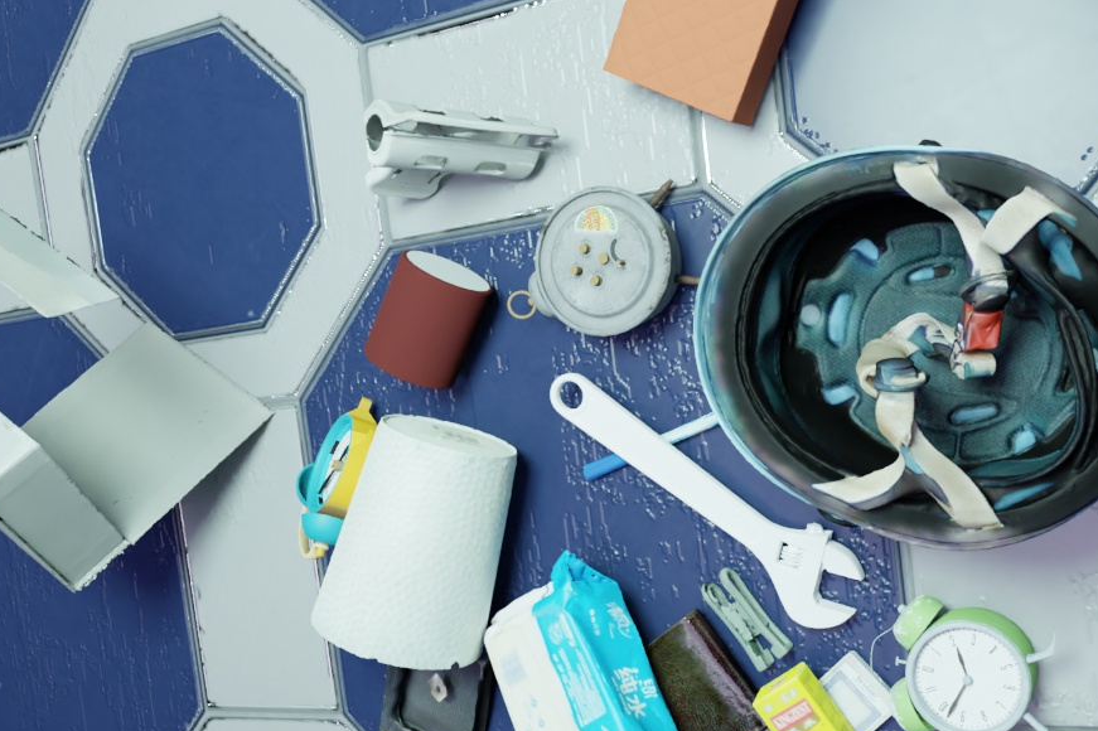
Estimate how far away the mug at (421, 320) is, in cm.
89.4
